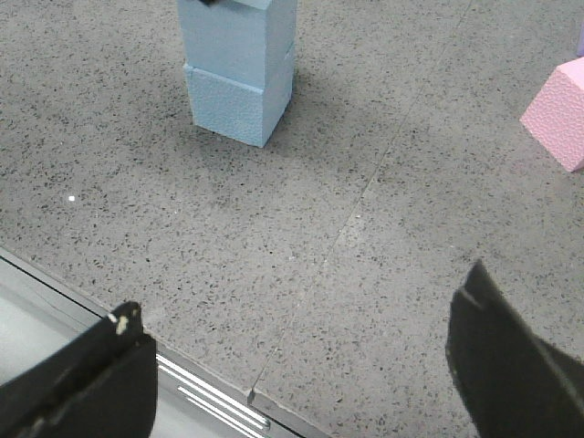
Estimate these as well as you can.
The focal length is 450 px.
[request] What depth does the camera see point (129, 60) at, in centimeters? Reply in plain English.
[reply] Point (129, 60) lies at roughly 39.5 cm from the camera.
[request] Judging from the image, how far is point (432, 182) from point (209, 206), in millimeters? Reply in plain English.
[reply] The direct distance between point (432, 182) and point (209, 206) works out to 169 mm.
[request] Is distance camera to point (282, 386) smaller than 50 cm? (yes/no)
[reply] Yes.
